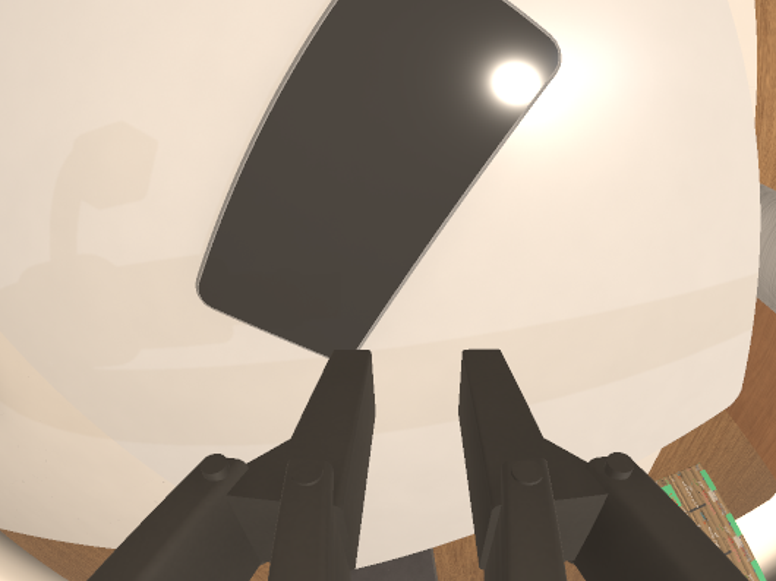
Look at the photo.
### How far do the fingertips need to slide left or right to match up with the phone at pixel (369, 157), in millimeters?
left 16 mm

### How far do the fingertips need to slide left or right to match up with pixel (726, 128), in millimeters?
right 147 mm

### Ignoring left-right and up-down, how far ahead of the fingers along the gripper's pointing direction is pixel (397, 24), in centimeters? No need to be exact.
approximately 5 cm

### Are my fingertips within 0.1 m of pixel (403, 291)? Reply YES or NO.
YES

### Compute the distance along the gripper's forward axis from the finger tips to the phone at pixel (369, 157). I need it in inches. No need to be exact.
approximately 2 in

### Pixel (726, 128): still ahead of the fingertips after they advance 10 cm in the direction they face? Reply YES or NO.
NO

